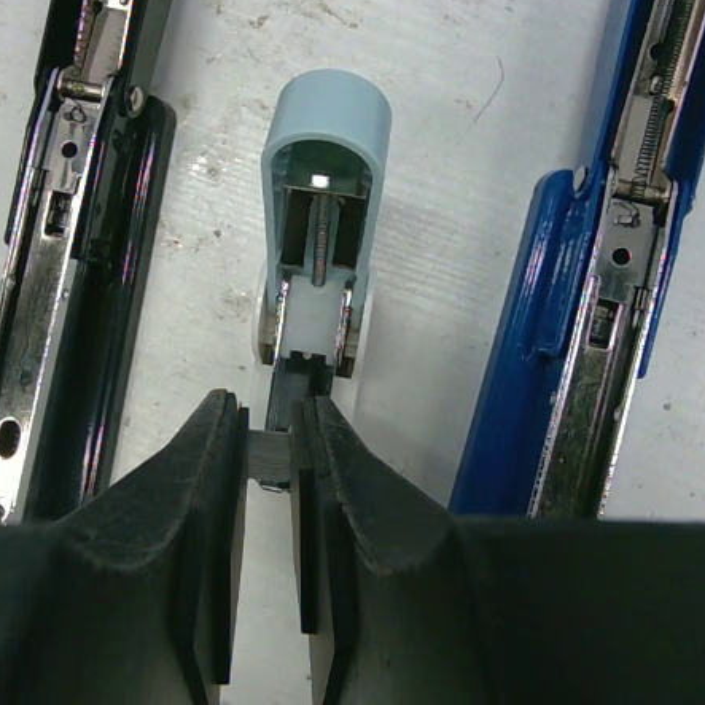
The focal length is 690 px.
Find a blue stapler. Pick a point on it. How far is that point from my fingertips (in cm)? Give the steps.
Where the fingertips would meet: pixel (268, 407), depth ≈ 14.9 cm
Blue stapler: pixel (567, 366), depth ≈ 15.3 cm
Ahead = object depth − fingertip depth = 15.3 − 14.9 = 0.4 cm
Right of the fingertips ≈ 6.6 cm
Down from the fingertips ≈ -0.8 cm
Total distance = √(ahead² + right² + down²) = √(0.4² + 6.6² + (-0.8)²) = 6.7 cm
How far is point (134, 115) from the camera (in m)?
0.17
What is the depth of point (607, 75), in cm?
15.9
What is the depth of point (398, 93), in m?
0.18
